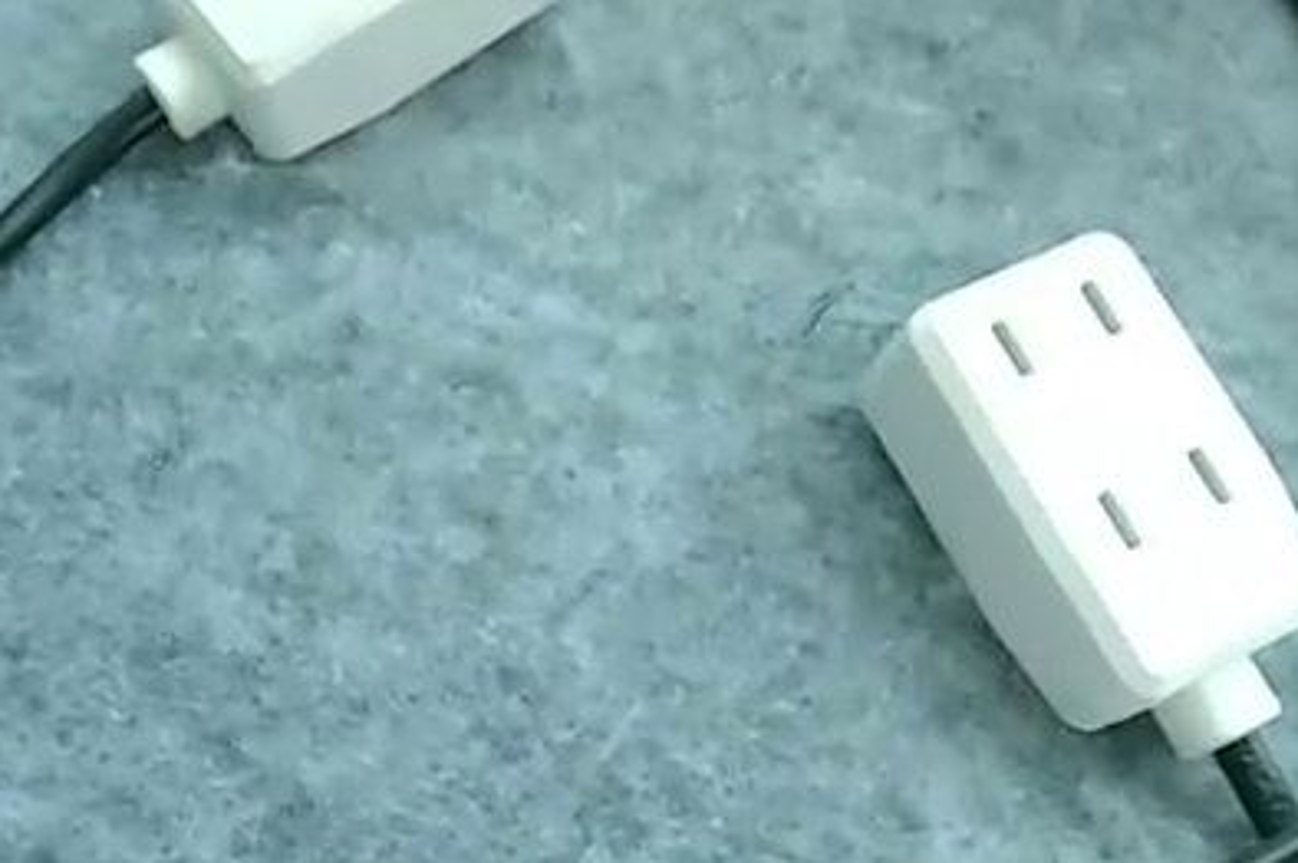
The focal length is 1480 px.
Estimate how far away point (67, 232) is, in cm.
18.6
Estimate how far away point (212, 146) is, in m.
0.191
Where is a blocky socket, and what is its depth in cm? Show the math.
Position in the image: (1098, 466)
Edge pixels: (971, 284), (1249, 732)
Size in pixels = sqrt((1249 - 971)^2 + (732 - 284)^2) = 527 px
Actual size ≈ 5.8 cm
Depth = focal length * actual size / size in pixels = 1480 * 5.8 / 527 = 16.3 cm
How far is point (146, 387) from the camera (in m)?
0.179
